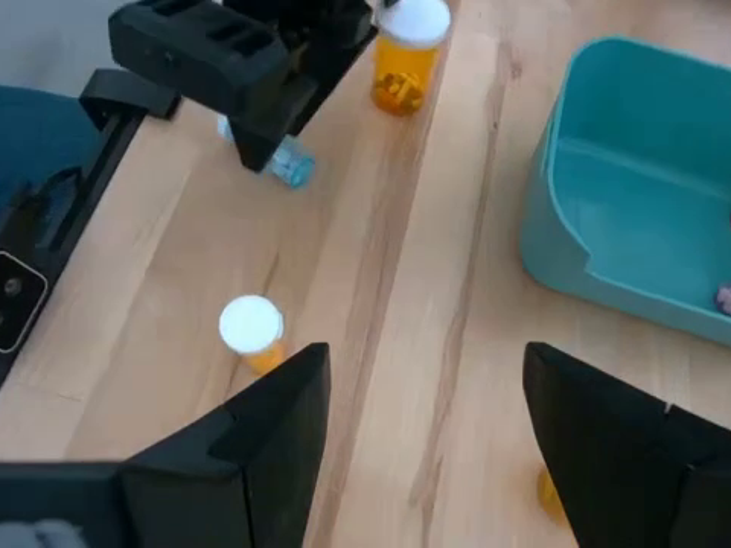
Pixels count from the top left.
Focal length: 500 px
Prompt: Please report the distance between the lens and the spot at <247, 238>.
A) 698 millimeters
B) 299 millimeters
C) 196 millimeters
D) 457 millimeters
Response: B)

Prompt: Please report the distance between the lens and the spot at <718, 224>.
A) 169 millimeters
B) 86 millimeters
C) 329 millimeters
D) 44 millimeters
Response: C)

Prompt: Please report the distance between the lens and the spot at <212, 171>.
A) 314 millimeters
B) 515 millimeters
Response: A)

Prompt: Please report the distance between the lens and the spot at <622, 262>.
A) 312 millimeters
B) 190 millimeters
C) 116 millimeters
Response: A)

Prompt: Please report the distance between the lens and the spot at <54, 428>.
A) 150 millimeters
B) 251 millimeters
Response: B)

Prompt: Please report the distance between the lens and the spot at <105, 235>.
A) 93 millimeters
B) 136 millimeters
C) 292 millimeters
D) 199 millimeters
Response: C)

